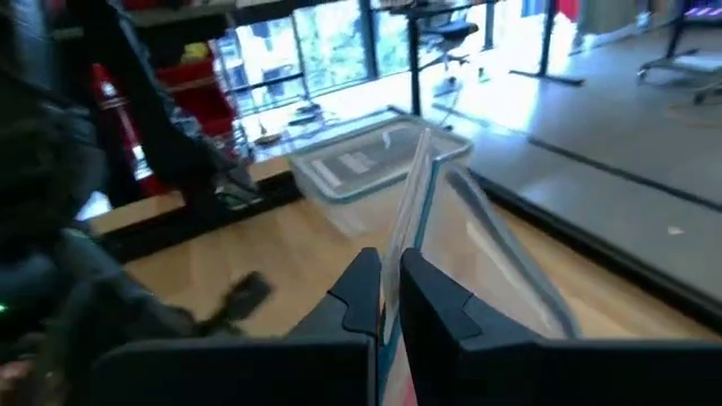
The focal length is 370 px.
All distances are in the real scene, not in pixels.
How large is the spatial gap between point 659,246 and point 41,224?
1.836 m

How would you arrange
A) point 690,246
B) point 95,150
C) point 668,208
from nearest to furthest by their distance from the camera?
point 95,150 < point 690,246 < point 668,208

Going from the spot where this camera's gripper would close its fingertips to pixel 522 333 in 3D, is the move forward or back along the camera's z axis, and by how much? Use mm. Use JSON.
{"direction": "back", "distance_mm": 50}

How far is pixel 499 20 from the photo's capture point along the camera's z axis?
3.547 metres

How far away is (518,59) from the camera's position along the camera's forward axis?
363.9cm

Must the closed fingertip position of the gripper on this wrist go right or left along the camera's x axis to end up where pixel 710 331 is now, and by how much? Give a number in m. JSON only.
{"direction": "right", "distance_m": 0.295}

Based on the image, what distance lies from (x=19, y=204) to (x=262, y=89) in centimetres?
323.8

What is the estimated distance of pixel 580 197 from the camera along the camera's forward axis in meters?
1.764

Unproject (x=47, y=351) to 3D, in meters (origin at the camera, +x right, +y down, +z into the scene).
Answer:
(-0.173, 0.081, 0.199)

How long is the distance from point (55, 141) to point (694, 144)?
107.94 inches

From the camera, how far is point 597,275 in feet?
1.271

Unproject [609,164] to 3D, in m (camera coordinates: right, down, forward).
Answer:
(1.355, -0.220, 1.967)

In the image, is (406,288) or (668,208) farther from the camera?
(668,208)

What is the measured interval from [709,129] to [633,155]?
0.576 m

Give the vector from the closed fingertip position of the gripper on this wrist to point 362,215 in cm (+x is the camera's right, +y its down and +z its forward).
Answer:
(-0.8, -0.4, 36.3)

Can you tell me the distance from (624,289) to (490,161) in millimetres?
1906

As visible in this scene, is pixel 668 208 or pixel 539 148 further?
pixel 539 148

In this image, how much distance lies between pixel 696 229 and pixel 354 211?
171.6 cm

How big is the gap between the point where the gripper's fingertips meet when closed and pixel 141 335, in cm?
16.6

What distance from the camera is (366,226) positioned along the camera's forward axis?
49.2 cm

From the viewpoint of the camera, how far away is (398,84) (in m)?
3.455

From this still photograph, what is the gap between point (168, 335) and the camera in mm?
209

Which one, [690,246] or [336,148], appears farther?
[690,246]

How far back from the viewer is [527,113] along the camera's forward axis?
2.684m

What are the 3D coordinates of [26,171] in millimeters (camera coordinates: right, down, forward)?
(-196, -19, 212)

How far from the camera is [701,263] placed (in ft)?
4.364

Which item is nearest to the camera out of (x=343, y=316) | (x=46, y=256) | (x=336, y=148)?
(x=343, y=316)
